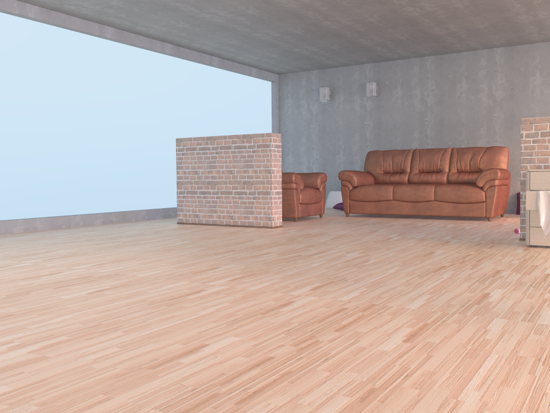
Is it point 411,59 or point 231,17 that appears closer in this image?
point 231,17

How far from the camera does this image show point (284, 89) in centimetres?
1022

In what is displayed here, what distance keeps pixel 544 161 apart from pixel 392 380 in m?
3.73

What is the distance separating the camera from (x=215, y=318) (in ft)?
7.46

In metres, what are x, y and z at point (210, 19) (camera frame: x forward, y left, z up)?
(6.66, 0.78, 2.25)

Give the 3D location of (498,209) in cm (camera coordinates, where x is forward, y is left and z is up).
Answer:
(692, -283, -4)

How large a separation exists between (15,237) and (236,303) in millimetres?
3869

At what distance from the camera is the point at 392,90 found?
9097mm

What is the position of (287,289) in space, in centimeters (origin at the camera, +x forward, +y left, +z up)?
(282, -6, -42)

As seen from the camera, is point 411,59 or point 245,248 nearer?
point 245,248

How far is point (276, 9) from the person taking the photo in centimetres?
626

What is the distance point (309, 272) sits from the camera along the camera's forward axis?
3.33m

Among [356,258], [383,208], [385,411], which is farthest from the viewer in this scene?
[383,208]

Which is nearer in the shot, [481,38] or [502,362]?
[502,362]

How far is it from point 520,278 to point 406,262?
79cm

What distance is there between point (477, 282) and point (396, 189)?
4480 millimetres

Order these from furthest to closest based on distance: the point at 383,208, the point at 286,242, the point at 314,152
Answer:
the point at 314,152
the point at 383,208
the point at 286,242

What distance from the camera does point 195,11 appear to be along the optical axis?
6.33 meters

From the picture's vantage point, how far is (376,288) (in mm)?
2821

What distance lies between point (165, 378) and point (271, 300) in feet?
3.33

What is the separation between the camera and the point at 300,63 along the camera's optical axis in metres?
9.25

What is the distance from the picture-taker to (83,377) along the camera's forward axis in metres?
1.63

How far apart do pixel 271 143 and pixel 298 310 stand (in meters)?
3.88
